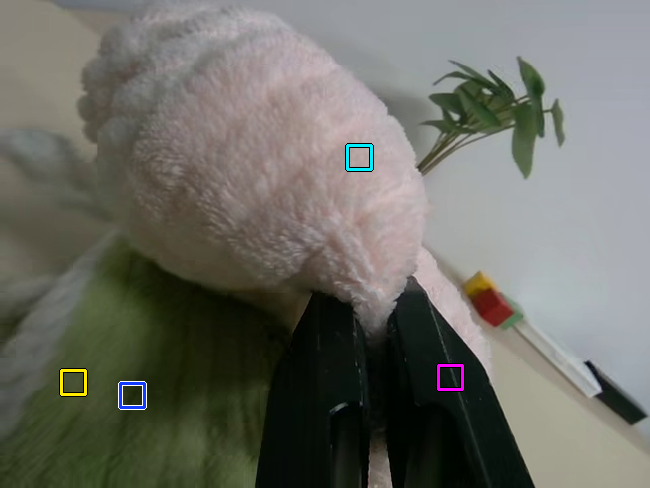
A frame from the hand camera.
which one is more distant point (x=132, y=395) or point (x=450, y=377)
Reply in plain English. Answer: Between point (x=450, y=377) and point (x=132, y=395), the one that lies farther from the camera is point (x=132, y=395).
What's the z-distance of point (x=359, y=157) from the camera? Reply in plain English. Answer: Point (x=359, y=157) lies at roughly 72 mm from the camera.
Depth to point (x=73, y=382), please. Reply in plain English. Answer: The image puts point (x=73, y=382) at a depth of 88 mm.
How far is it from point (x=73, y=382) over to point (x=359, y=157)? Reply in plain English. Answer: The direct distance between point (x=73, y=382) and point (x=359, y=157) works out to 79 mm.
